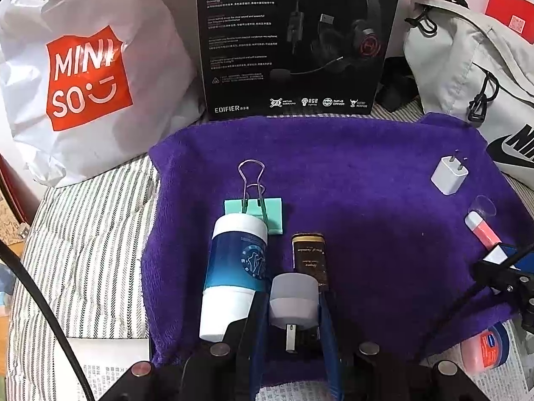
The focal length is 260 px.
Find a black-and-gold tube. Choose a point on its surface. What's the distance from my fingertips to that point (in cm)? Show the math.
Where the fingertips would meet: pixel (292, 300), depth ~ 13.1 cm
Black-and-gold tube: pixel (308, 255), depth ~ 17.3 cm
Forward = object depth - fingertip depth = 17.3 - 13.1 = 4.2 cm
Right of the fingertips ~ 1.1 cm
Down from the fingertips ~ -2.0 cm
Distance = sqrt(forward**2 + right**2 + down**2) = sqrt(4.2**2 + 1.1**2 + (-2.0)**2) = 4.8 cm
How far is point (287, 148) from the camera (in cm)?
23.4
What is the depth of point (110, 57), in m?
0.123
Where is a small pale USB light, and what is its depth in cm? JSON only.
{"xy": [293, 299], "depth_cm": 10.9}
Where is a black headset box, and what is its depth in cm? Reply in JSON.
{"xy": [297, 23], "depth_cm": 20.0}
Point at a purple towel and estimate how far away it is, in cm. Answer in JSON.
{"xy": [361, 193], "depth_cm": 22.1}
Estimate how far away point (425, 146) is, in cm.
25.2
